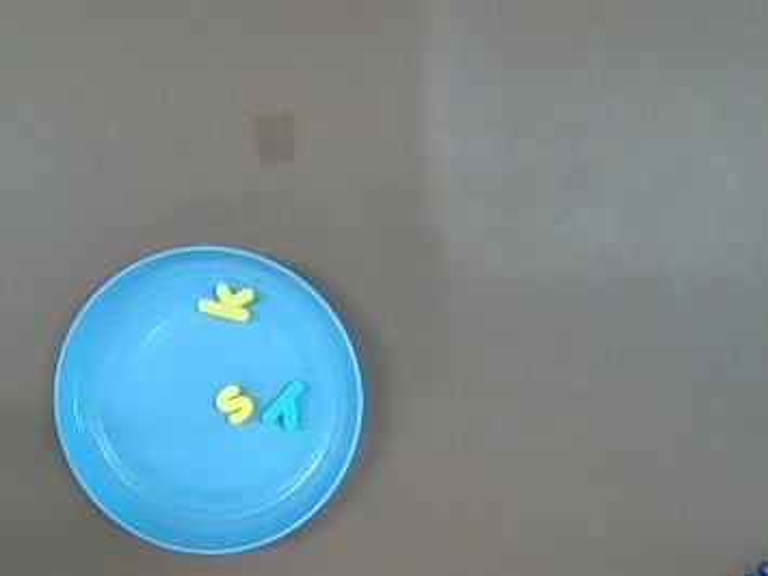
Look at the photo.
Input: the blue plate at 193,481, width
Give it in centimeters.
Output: 19.7 cm
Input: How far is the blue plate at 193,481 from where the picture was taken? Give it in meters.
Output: 0.561 m
